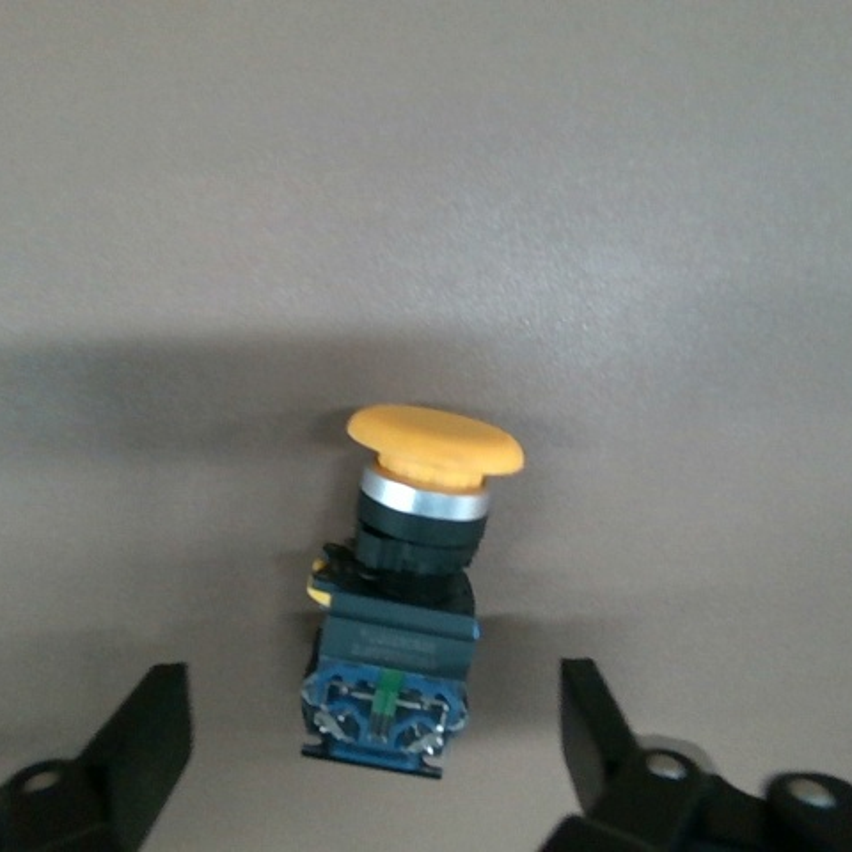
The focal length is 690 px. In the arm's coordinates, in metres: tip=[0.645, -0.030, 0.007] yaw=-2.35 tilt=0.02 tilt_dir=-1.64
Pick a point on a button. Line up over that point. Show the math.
Button: pixel (402, 586)
Going straight down, the gripper lands at: (374, 678)
Error right in the picture ~ 0.007 m
Error up in the picture ~ 0.028 m
Picture right, in the arm's axes = (cos(yaw), sin(yaw)) = (cos(-2.35), sin(-2.35)) = (-0.703, -0.711)
Picture up, in the arm's axes = (-sin(yaw), cos(yaw)) = (0.711, -0.703)
Move = error right * picture right + error up * picture up = 0.007 * (-0.703, -0.711) + 0.028 * (0.711, -0.703) = (0.015, -0.025) m
Goal = tip + move = (0.645, -0.030) + (0.015, -0.025) = (0.660, -0.055) m
Distance to move = sqrt(0.015**2 + (-0.025)**2) = 0.029 m
Already lined up (within 0.02 m)? 0.029 >= 0.02, so no
